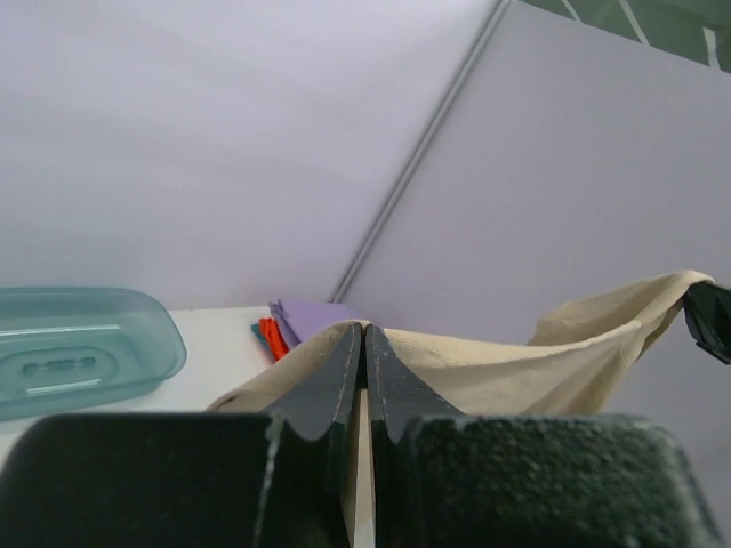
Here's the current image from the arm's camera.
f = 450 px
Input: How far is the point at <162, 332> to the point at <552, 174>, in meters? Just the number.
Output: 0.863
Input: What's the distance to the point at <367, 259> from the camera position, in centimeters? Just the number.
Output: 130.6
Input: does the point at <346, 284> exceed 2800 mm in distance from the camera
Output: no
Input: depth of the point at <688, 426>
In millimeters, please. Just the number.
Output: 788
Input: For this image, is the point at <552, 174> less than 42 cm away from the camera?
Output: no
